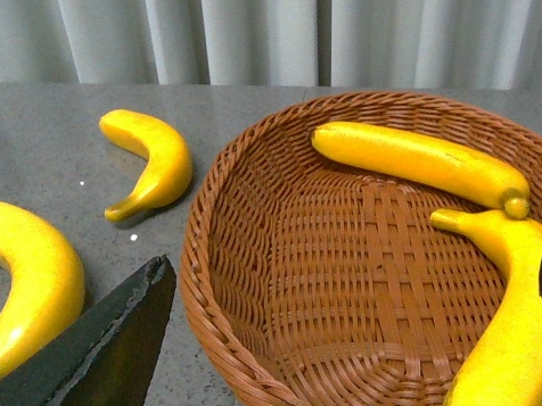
<question>Is the banana basket at (285, 272) to the gripper's left or to its right?
Options: left | right</question>
<answer>left</answer>
<question>i need the depth for the banana basket at (285, 272)
Options: 30 centimeters | 15 centimeters</question>
<answer>30 centimeters</answer>
